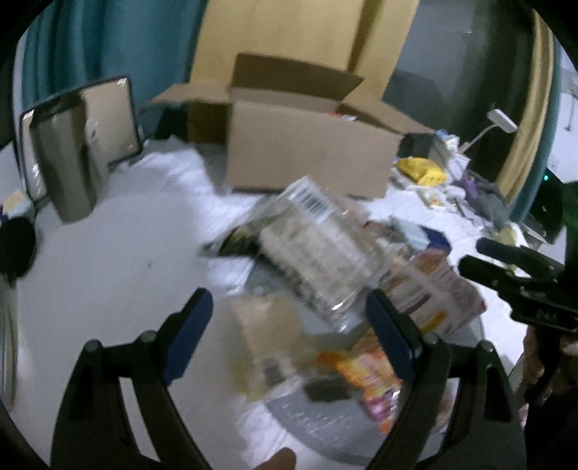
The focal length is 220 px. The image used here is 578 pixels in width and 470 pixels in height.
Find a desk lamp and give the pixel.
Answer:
(500, 121)

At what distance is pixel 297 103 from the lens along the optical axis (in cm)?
42.9

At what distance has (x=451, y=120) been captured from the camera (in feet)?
2.225

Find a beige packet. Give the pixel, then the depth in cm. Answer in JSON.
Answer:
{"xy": [267, 336], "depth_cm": 12.7}

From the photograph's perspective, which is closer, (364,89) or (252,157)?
(252,157)

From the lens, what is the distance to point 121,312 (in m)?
0.140

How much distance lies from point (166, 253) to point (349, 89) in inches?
18.18

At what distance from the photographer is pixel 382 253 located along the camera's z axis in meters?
0.207

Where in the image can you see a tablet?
[108, 116]

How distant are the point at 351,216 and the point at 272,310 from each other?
12.6 centimetres

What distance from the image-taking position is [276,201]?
204mm

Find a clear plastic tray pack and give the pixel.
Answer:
(318, 246)

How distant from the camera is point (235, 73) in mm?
325

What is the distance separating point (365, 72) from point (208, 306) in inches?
20.84

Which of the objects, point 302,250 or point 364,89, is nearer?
point 302,250

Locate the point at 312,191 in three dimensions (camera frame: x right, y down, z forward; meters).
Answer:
(0.025, -0.041, 0.215)

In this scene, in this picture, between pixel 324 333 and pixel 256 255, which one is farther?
pixel 256 255

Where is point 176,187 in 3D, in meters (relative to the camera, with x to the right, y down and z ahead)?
(-0.153, -0.064, 0.278)

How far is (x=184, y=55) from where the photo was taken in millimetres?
295

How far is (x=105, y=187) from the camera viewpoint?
0.245 meters

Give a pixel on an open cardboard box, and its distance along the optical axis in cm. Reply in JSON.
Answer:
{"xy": [311, 159], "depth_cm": 27.2}

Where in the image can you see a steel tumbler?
(61, 163)

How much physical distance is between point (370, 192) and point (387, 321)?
0.278 metres
